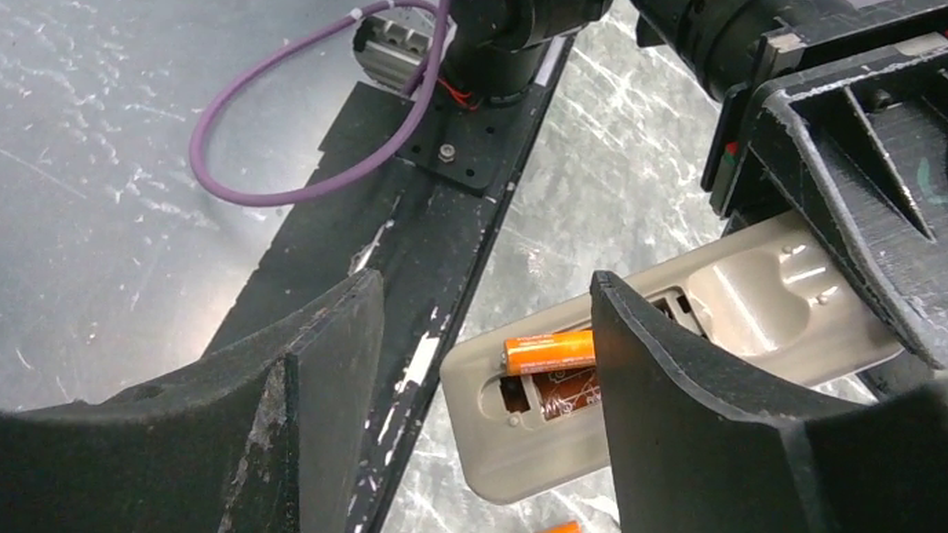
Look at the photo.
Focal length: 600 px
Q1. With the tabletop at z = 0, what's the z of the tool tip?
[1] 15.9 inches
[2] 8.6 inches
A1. 2

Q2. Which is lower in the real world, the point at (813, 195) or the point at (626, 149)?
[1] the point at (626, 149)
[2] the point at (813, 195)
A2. 1

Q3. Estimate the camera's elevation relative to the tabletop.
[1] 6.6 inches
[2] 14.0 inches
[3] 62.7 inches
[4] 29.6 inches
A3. 2

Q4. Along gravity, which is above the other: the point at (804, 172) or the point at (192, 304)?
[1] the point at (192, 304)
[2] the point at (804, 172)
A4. 2

